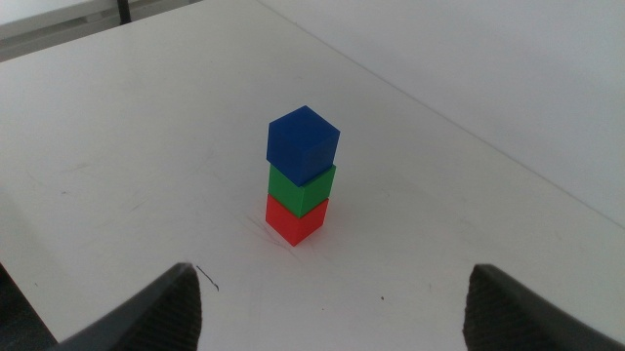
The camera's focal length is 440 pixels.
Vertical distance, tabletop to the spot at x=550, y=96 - 4.5 in
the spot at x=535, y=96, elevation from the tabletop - 4.1 in
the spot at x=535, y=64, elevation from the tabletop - 5.7 in
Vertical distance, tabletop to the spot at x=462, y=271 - 0.0 in
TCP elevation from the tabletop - 12.6 in
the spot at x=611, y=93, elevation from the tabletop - 6.1 in
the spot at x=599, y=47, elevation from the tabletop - 7.8 in
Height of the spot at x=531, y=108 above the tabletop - 3.4 in
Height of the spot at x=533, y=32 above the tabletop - 7.0 in
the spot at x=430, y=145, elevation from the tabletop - 0.0 in
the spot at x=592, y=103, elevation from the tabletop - 5.2 in
